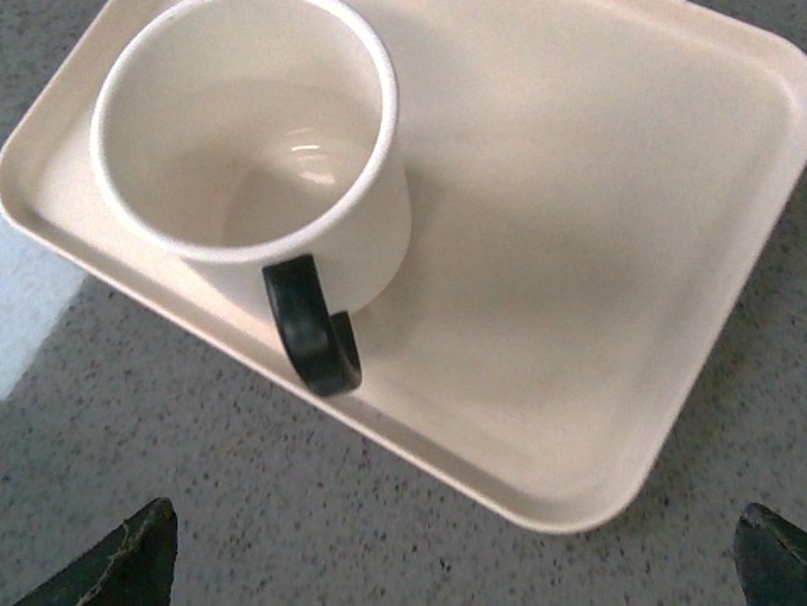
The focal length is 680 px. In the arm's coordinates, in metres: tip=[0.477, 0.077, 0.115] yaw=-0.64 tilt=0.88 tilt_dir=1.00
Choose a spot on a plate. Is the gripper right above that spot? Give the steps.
Plate: at (586, 242)
Going straight down, the gripper lands at: (448, 579)
Offset right in the picture: about 0.056 m
Offset up in the picture: about 0.129 m
Picture right, in the arm's axes = (cos(yaw), sin(yaw)) = (cos(-0.64), sin(-0.64)) = (0.802, -0.597)
Picture up, in the arm's axes = (-sin(yaw), cos(yaw)) = (0.597, 0.802)
Move = offset right * picture right + offset up * picture up = 0.056 * (0.802, -0.597) + 0.129 * (0.597, 0.802) = (0.122, 0.070) m
Target = tip + move = (0.477, 0.077) + (0.122, 0.070) = (0.599, 0.147) m
Length of the move = sqrt(0.122^2 + 0.070^2) = 0.141 m
Lined up (within 0.02 m)? 0.141 >= 0.02, so no
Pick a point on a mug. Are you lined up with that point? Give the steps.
Mug: at (251, 141)
Going straight down, the gripper lands at: (448, 579)
Offset right in the picture: about -0.079 m
Offset up in the picture: about 0.168 m
Picture right, in the arm's axes = (cos(yaw), sin(yaw)) = (cos(-0.64), sin(-0.64)) = (0.802, -0.597)
Picture up, in the arm's axes = (-sin(yaw), cos(yaw)) = (0.597, 0.802)
Move = offset right * picture right + offset up * picture up = -0.079 * (0.802, -0.597) + 0.168 * (0.597, 0.802) = (0.037, 0.182) m
Target = tip + move = (0.477, 0.077) + (0.037, 0.182) = (0.514, 0.259) m
Length of the move = sqrt(0.037^2 + 0.182^2) = 0.186 m
Lined up (within 0.02 m)? 0.186 >= 0.02, so no
